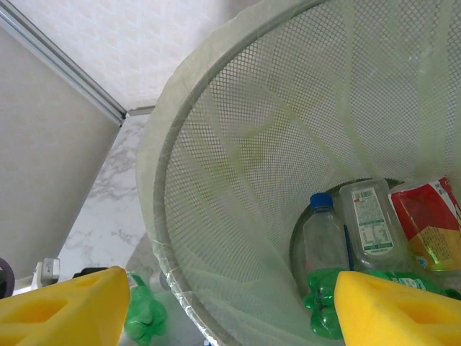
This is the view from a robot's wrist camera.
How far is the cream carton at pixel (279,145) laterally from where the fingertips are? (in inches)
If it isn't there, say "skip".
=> skip
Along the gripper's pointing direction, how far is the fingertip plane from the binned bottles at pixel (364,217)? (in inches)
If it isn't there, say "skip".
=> 8.5
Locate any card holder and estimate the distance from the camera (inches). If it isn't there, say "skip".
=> skip
